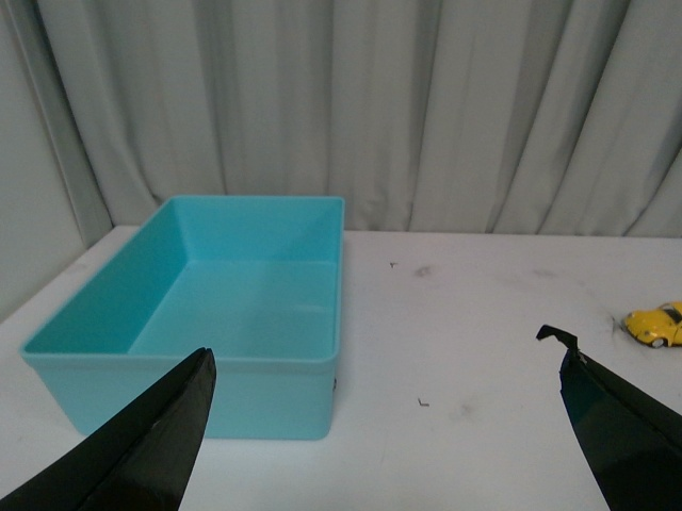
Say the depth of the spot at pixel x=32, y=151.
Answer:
0.544 metres
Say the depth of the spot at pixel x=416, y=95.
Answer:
0.566 metres
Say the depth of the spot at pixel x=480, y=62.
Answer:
0.538 metres
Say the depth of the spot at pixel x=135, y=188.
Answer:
0.637 metres
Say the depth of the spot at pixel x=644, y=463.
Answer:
0.075 metres
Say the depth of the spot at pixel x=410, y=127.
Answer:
0.587 metres
